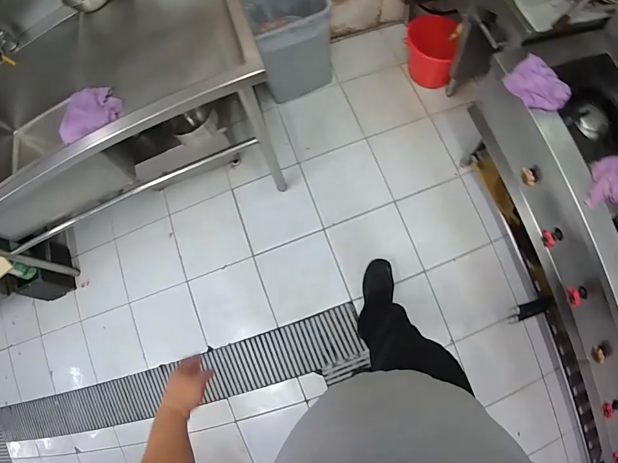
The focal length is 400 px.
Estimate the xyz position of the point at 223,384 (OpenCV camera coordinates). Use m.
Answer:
(-0.370, 0.649, 1.576)

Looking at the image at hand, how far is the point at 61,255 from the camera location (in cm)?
173.6

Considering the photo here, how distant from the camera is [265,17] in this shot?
1.386 m

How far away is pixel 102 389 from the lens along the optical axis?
1.641 metres

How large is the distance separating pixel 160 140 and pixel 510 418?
5.906 feet

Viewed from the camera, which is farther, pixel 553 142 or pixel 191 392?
pixel 553 142

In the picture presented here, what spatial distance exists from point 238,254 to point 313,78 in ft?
2.724

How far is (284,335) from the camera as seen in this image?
1.559m

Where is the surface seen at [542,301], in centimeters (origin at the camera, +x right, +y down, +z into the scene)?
(82.9, 25.9, 122.7)

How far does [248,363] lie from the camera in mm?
1575

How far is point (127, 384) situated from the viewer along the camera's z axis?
1.653m

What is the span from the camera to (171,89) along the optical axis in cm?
83.7

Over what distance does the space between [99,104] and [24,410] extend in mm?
1916

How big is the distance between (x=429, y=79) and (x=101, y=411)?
2301 millimetres

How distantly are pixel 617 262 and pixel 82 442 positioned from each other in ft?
7.599

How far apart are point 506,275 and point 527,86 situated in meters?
0.936

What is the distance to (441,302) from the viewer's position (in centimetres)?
150.6

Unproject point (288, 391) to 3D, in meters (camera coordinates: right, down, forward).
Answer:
(-0.088, 0.640, 1.495)

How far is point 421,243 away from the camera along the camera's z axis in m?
1.575
